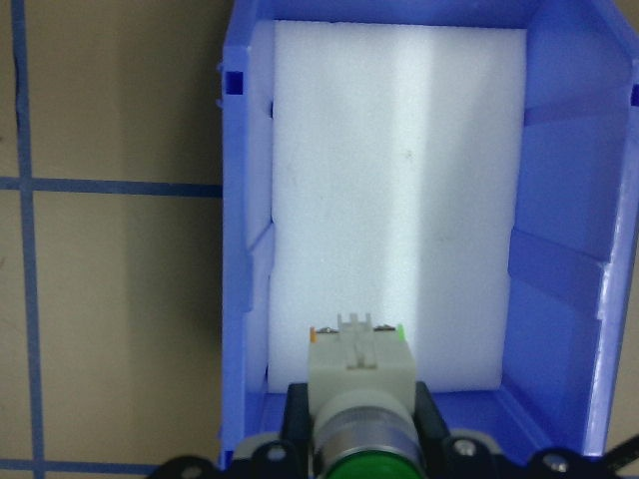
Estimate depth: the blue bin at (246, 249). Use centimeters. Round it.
Approx. 25 centimeters

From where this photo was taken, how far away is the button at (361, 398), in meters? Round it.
Approx. 0.14 meters

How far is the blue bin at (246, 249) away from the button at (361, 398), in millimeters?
Approx. 129 millimeters

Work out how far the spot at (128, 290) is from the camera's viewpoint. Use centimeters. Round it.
Approx. 37 centimeters

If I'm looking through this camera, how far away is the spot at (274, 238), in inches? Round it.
Approx. 14 inches

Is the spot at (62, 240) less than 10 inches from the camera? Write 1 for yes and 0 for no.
0

